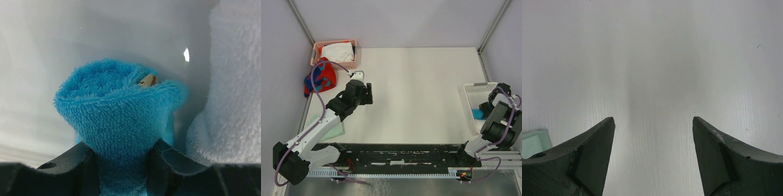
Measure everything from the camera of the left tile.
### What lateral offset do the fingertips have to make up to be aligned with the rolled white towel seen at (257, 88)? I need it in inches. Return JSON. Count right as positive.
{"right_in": 2.1}

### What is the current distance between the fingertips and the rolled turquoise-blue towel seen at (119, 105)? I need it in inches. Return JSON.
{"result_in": 2.5}

